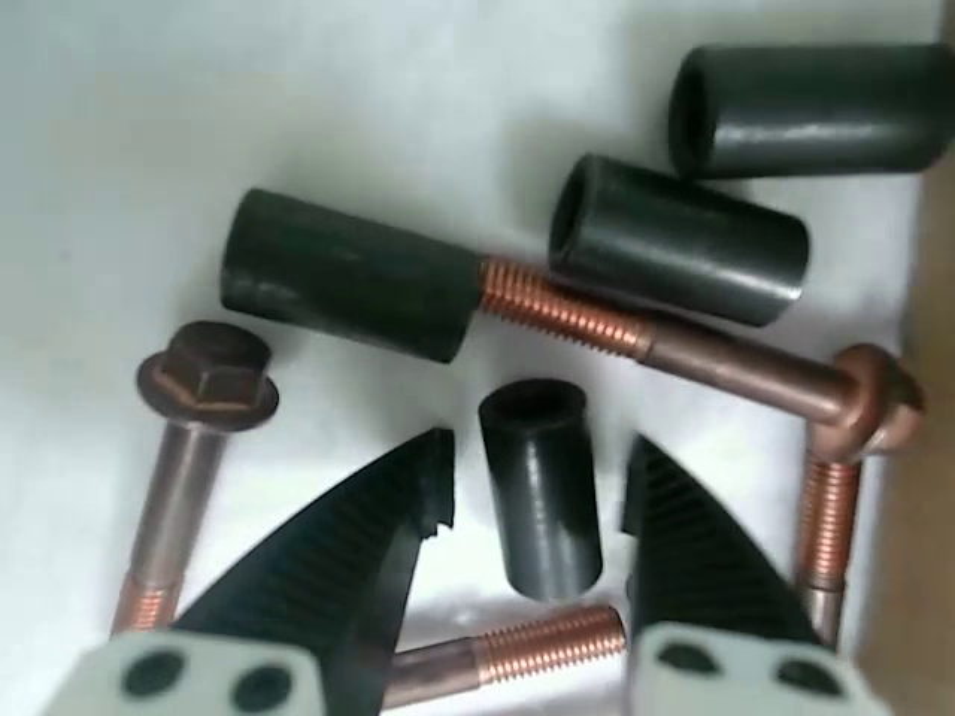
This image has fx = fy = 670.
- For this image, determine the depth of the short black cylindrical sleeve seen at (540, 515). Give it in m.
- 0.105 m
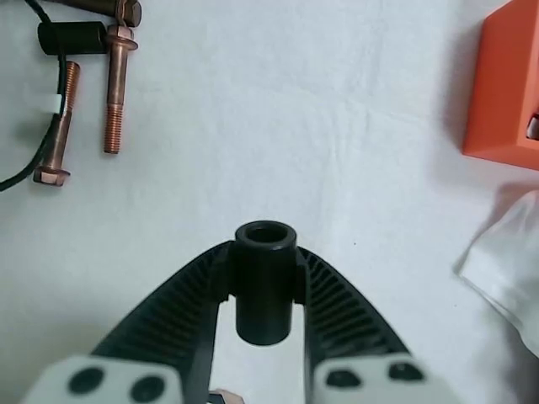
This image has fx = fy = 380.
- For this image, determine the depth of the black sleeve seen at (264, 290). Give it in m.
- 0.121 m
